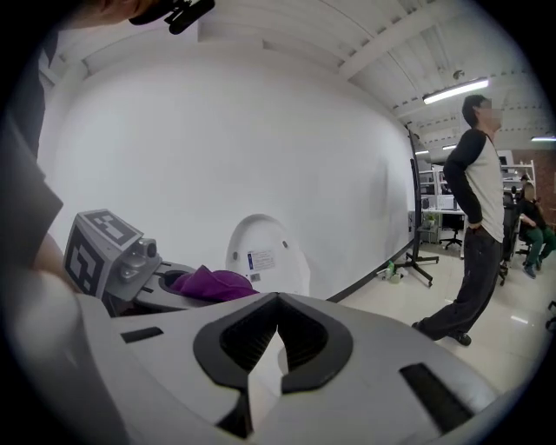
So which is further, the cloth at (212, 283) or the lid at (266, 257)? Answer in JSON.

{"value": "lid"}

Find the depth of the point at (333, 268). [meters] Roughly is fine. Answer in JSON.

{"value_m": 1.16}

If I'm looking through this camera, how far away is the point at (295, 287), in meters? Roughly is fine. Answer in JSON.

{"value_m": 0.69}

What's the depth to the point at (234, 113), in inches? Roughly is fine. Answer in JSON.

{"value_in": 28}

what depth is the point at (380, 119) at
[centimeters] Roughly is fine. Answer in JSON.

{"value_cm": 153}

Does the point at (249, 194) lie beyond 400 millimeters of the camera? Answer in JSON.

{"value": true}

